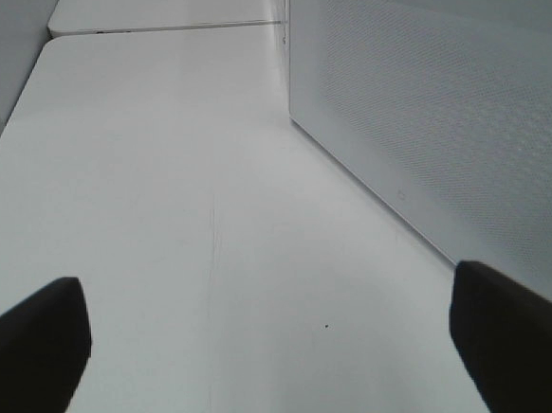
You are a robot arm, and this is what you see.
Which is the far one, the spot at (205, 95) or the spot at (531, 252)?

the spot at (205, 95)

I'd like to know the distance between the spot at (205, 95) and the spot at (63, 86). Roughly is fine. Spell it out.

twenty centimetres

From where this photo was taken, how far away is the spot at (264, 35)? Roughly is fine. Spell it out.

sixty-eight centimetres

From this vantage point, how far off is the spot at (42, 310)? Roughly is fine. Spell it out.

ten centimetres

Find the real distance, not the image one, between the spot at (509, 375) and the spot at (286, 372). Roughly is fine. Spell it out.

twenty-eight centimetres

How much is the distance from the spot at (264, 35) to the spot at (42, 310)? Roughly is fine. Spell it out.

sixty-four centimetres

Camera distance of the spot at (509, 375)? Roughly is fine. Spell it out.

ten centimetres

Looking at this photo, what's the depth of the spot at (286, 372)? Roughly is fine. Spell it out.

thirty-seven centimetres

